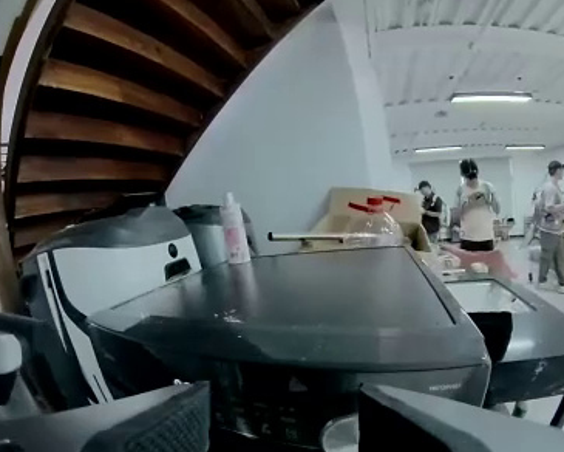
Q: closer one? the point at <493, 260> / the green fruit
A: I'd need a view that shows the green fruit, and this one doesn't.
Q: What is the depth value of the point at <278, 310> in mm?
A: 301 mm
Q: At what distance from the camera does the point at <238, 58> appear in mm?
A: 1511 mm
